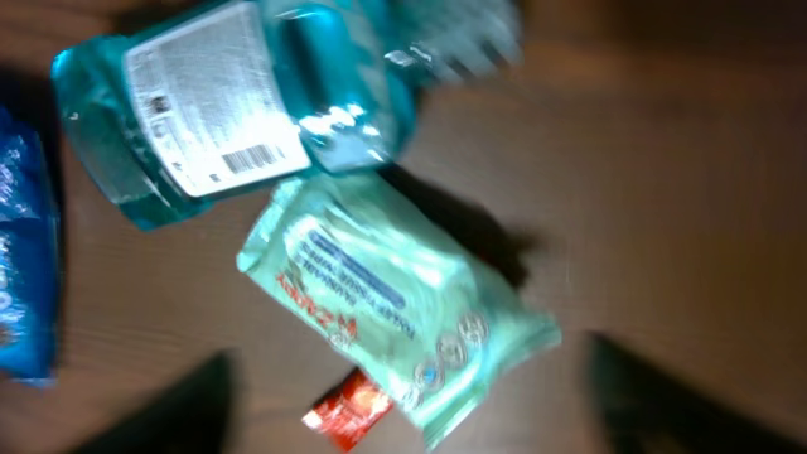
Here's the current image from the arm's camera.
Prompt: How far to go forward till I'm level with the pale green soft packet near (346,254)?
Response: 79 mm

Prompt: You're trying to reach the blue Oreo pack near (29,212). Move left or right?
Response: left

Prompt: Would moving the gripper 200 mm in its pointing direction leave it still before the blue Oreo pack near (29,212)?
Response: no

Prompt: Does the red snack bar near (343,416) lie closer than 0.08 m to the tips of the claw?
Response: no

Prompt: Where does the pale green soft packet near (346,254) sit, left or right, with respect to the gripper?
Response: left

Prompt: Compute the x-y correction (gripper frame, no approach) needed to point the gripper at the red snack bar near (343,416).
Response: left 32 mm / down 124 mm

